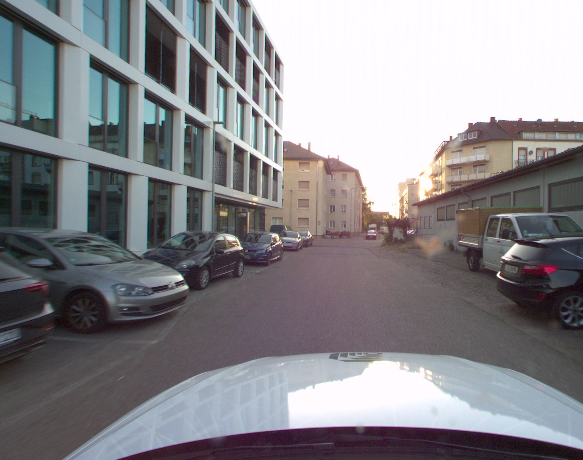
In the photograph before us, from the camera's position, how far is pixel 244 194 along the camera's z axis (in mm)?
23352

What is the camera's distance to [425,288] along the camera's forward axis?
7974 millimetres

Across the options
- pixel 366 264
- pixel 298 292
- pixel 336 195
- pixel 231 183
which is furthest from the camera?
pixel 336 195

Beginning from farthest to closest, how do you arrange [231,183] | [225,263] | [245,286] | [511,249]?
[231,183]
[225,263]
[245,286]
[511,249]

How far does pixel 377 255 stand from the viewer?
19883 mm

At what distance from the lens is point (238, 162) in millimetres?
23153

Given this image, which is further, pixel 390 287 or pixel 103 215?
pixel 103 215

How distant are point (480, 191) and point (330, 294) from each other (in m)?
12.6

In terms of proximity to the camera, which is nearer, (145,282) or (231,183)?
(145,282)

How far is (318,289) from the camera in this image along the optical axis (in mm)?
8557

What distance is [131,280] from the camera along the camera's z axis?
18.7 feet

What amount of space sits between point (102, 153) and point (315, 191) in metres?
38.6

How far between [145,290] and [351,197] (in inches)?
2397

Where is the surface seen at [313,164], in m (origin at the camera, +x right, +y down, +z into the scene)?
(3.59, -9.70, 49.34)

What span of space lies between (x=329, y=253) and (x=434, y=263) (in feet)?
32.5

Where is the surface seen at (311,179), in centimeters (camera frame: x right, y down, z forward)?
(327, -749, 4942)

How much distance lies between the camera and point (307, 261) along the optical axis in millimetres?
16200

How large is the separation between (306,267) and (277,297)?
6.29 metres

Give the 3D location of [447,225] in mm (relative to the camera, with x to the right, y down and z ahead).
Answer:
(10835, -280, 20965)

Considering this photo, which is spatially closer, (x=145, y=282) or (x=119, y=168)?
(x=145, y=282)

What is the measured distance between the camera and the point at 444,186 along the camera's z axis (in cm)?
5165

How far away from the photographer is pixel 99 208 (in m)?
12.5

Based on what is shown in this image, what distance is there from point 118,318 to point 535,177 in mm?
13446
